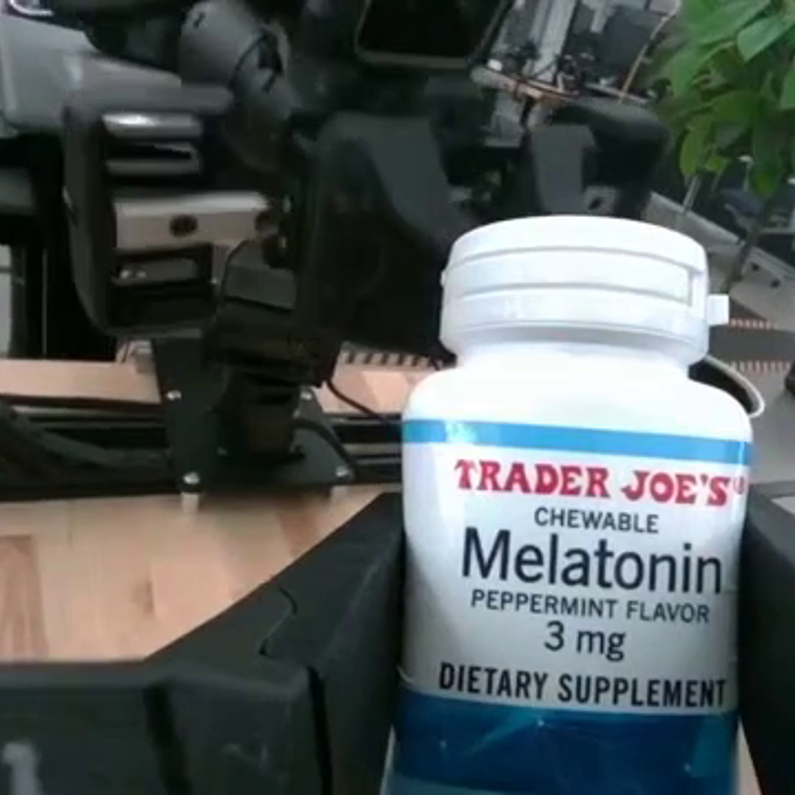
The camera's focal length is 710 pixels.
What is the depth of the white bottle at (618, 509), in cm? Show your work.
True span ≈ 4.2 cm
Edge pixels: (406, 500), (743, 515)
Span in the image = √((743 - 406)² + (515 - 500)²) = 337 px
Distance from the camera = focal length × true span / span in the image = 710 × 4.2 / 337 = 8.8 cm
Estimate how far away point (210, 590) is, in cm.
43.2
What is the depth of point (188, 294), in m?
0.191
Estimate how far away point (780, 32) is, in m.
0.338
